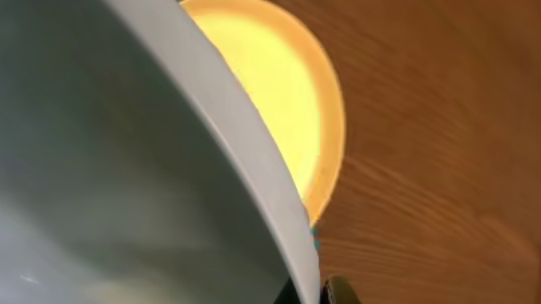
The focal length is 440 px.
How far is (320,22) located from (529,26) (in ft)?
1.587

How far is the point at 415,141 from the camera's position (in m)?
0.464

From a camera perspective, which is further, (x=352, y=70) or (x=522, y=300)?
(x=522, y=300)

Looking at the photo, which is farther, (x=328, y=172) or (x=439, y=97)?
(x=439, y=97)

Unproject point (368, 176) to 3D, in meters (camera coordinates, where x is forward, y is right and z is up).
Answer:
(0.416, 0.096, -0.023)

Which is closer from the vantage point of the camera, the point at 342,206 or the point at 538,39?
the point at 342,206

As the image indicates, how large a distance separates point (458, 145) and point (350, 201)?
20.9 cm

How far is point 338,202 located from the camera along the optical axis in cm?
39.2

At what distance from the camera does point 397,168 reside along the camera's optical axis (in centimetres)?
44.4

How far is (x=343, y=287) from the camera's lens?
3.29 inches

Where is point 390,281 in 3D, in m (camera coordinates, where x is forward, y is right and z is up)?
(0.441, 0.124, -0.134)

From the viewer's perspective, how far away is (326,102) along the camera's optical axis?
1.103 feet

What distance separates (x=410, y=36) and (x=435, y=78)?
0.218 feet

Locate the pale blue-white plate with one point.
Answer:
[67,153]

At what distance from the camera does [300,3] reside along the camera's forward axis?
0.359m

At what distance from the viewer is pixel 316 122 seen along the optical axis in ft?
1.119

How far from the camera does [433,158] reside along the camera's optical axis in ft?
1.600

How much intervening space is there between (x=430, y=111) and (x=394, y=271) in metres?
0.183
